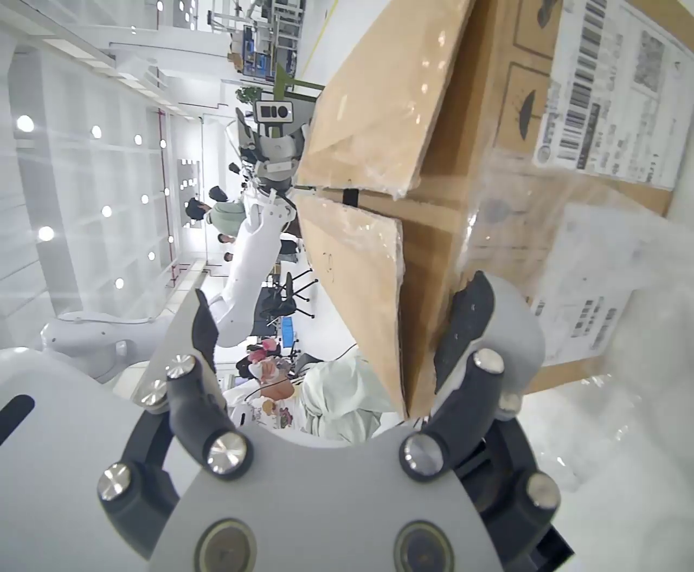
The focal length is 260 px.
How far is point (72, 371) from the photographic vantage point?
0.327m

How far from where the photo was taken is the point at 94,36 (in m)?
3.765

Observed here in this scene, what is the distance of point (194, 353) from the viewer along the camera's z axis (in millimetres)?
83

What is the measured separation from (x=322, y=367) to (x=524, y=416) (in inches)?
28.89

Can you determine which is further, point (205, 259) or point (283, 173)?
point (205, 259)

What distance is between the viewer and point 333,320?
2.778m

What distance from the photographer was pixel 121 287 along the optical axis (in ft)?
16.829

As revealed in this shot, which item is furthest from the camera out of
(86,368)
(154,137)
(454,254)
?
(154,137)

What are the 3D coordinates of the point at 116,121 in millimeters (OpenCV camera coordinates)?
(-4411, -3093, 4793)

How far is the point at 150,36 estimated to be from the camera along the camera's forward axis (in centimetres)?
443.6

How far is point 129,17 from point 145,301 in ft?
19.166

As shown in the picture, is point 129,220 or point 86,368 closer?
point 86,368

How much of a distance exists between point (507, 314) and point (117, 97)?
24.156 feet

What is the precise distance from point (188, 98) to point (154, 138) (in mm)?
1278

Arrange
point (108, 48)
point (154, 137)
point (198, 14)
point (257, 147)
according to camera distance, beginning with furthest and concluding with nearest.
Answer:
point (154, 137)
point (198, 14)
point (108, 48)
point (257, 147)

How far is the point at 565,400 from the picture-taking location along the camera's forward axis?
7.86 inches

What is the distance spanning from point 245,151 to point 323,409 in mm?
827

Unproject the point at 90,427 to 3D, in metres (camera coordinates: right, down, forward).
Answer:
(-0.292, 0.179, 0.279)

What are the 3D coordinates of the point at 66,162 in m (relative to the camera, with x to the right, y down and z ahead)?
(-4.329, -1.816, 3.755)

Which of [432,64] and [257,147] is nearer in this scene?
[432,64]

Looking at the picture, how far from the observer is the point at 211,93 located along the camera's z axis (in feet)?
18.566

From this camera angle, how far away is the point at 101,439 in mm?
277

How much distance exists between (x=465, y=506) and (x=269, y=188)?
17.92 inches
